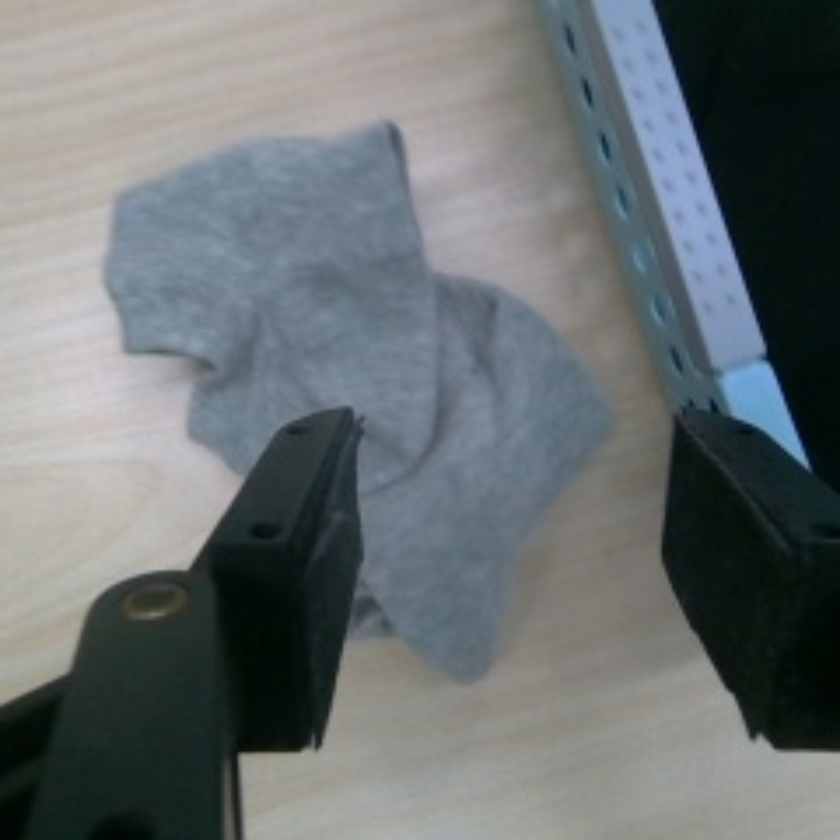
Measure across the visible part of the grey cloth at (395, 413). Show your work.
Physical span ≈ 13.3 cm
Endpoints: (200, 161), (509, 559)
Apparent span = sqrt((509 - 200)^2 + (559 - 161)^2) = 504 px
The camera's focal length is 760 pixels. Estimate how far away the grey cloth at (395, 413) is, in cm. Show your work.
Depth = focal length * physical span / apparent span = 760 * 13.3 / 504 = 20.1 cm
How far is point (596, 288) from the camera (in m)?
0.22
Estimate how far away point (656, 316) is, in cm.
20.5
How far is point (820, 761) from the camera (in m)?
0.23
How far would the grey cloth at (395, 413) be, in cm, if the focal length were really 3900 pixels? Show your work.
Depth = focal length * physical span / apparent span = 3900 * 13.3 / 504 = 102.9 cm
